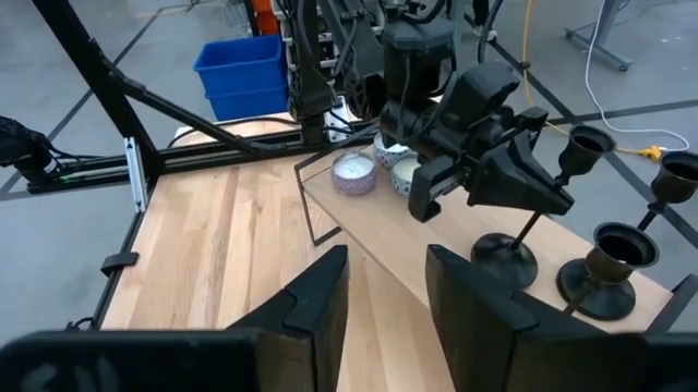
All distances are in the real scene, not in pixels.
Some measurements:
Work out how far the point at (385, 101) is from the point at (492, 49). Tell me briefly. It's about 3.44 metres.
Depth check: is the point at (672, 156) in front of the point at (187, 56) from the camera's point of view? (Y/N) Y
The point at (492, 49) is less than 2 metres from camera, true? (Y/N) N
I want to know how far the point at (659, 195) is from the camera. Tell me briefly. The camera is 0.26 metres from the point at (659, 195).
What distance is there between the point at (659, 195) and the point at (187, 56)? Tell me briefly. About 4.11 metres apart.
what depth is the point at (189, 75) at
Tell me briefly. Close to 3.25 metres.
What distance separates the point at (385, 101) from the camera? Tell me briefly. Maybe 0.41 metres.
I need the actual distance from the point at (672, 156) to the point at (189, 75), not the on-screen one. Tell me briefly. Roughly 3.63 metres.
